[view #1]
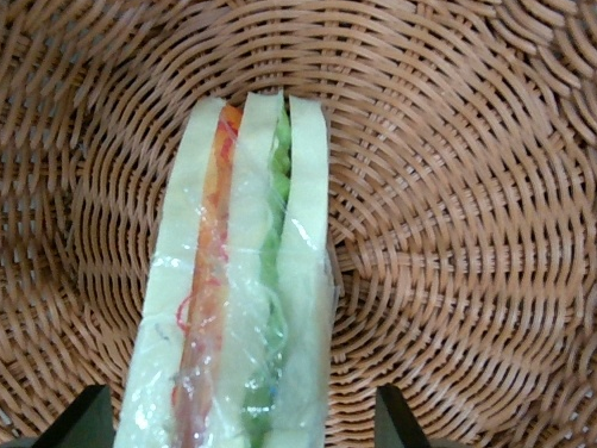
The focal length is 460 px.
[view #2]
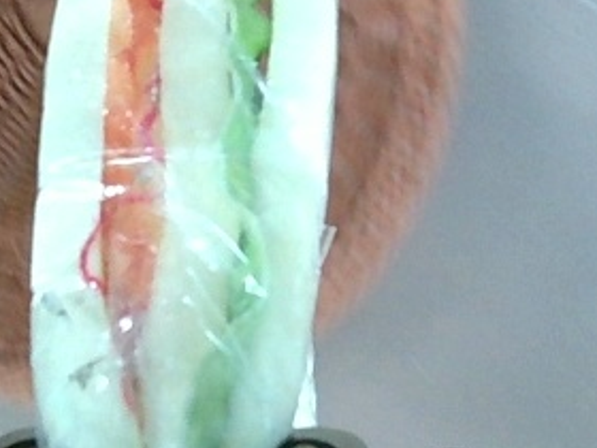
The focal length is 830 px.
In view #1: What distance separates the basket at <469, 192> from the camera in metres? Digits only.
0.174
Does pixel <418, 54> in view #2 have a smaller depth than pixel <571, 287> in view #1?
No.
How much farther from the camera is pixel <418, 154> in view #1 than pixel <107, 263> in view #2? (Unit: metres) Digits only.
0.055
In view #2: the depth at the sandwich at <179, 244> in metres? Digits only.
0.119
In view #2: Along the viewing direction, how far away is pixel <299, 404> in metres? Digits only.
0.134
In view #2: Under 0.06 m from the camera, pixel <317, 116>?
No.
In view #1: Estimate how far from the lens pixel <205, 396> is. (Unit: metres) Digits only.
0.109
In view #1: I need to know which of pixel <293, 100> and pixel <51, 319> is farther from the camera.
pixel <51, 319>
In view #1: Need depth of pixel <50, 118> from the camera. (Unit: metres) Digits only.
0.185
